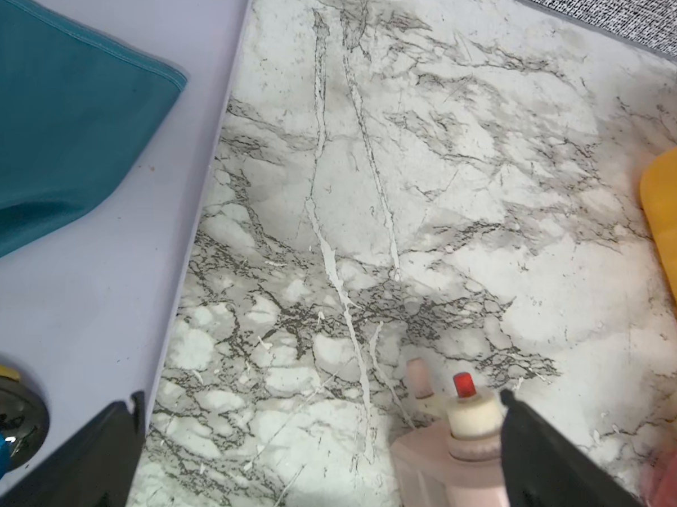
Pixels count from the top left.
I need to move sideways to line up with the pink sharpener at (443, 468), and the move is 62 mm right.
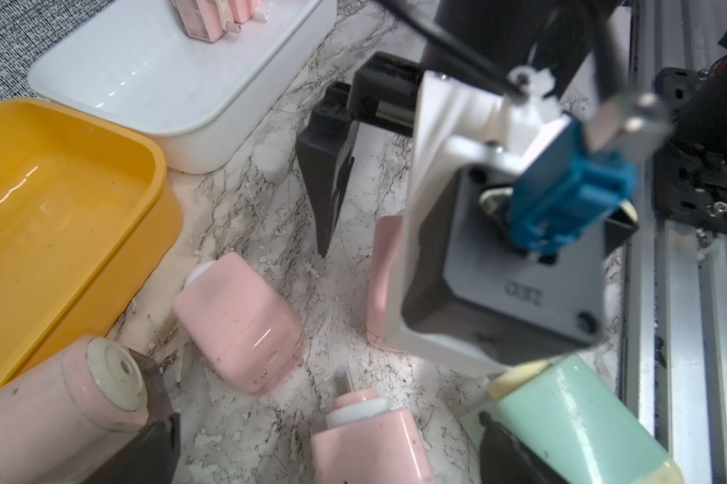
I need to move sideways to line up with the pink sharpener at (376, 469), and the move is 25 mm right.
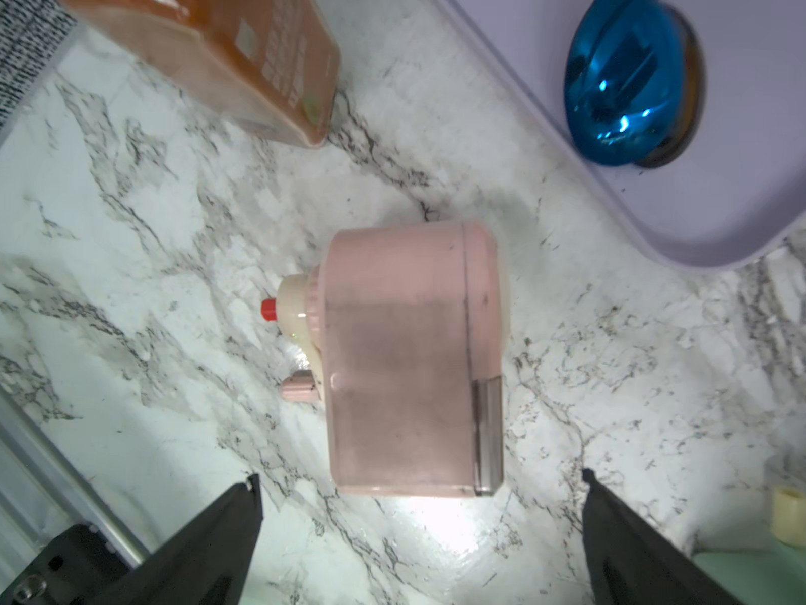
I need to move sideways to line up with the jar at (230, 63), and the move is 52 mm left.
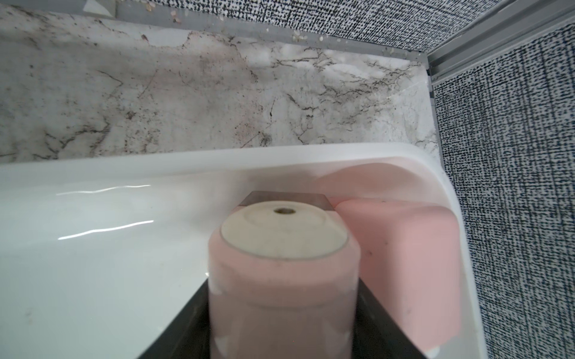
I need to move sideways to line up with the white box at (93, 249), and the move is 109 mm left.
